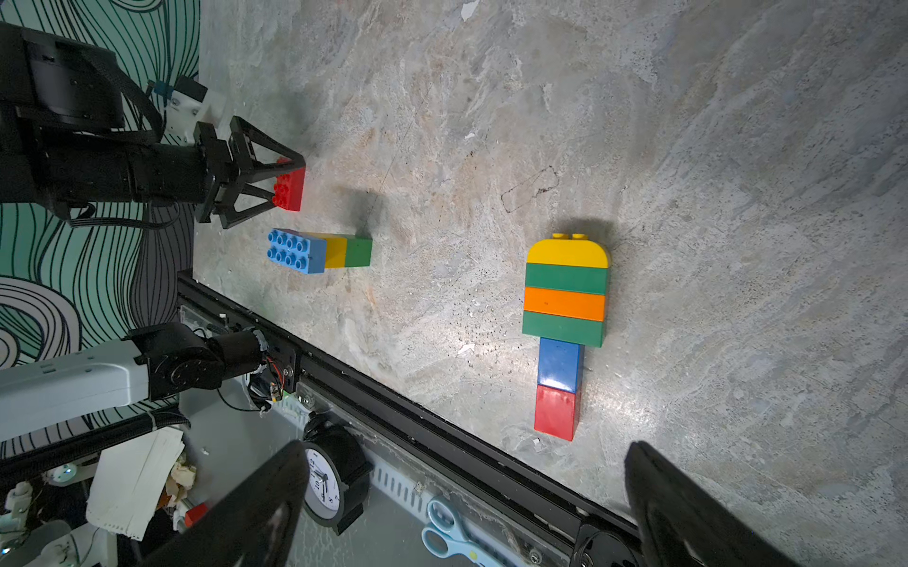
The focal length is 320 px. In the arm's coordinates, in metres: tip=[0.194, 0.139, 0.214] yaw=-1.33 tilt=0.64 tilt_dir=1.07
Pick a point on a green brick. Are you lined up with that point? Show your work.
Green brick: pixel (578, 331)
Spot straight below the gripper: (572, 339)
Error right in the picture ≈ 0.004 m
Error up in the picture ≈ 0.006 m
Picture right, in the arm's axes = (cos(yaw), sin(yaw)) = (cos(-1.33), sin(-1.33)) = (0.238, -0.971)
Picture up, in the arm's axes = (-sin(yaw), cos(yaw)) = (0.971, 0.238)
Move = error right * picture right + error up * picture up = 0.004 * (0.238, -0.971) + 0.006 * (0.971, 0.238) = (0.007, -0.002) m
New position = tip + move = (0.194, 0.139) + (0.007, -0.002) = (0.201, 0.137) m
Distance to move = sqrt(0.007^2 + (-0.002)^2) = 0.007 m
Lined up (within 0.02 m)? 0.007 < 0.02, so yes
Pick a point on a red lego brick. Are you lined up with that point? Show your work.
Red lego brick: pixel (556, 404)
Spot straight below the gripper: (572, 339)
Error right in the picture ≈ -0.012 m
Error up in the picture ≈ -0.054 m
Picture right, in the arm's axes = (cos(yaw), sin(yaw)) = (cos(-1.33), sin(-1.33)) = (0.238, -0.971)
Picture up, in the arm's axes = (-sin(yaw), cos(yaw)) = (0.971, 0.238)
Move = error right * picture right + error up * picture up = -0.012 * (0.238, -0.971) + (-0.054) * (0.971, 0.238) = (-0.055, -0.001) m
New position = tip + move = (0.194, 0.139) + (-0.055, -0.001) = (0.139, 0.138) m
Distance to move = sqrt((-0.055)^2 + (-0.001)^2) = 0.055 m
Lined up (within 0.02 m)? 0.055 >= 0.02, so no
